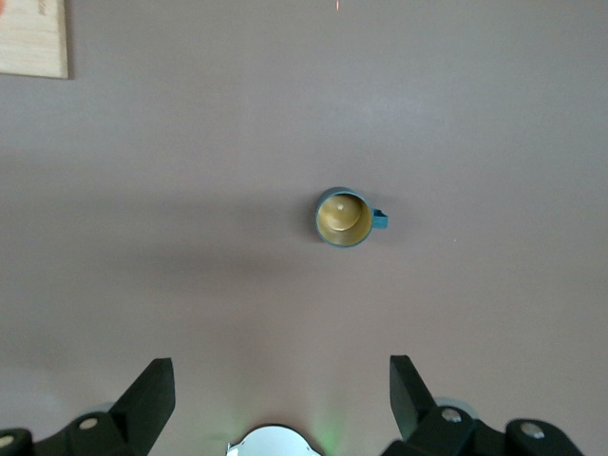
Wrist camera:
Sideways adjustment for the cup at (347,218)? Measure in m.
0.081 to the right

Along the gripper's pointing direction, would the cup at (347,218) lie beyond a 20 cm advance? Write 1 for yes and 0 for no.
1

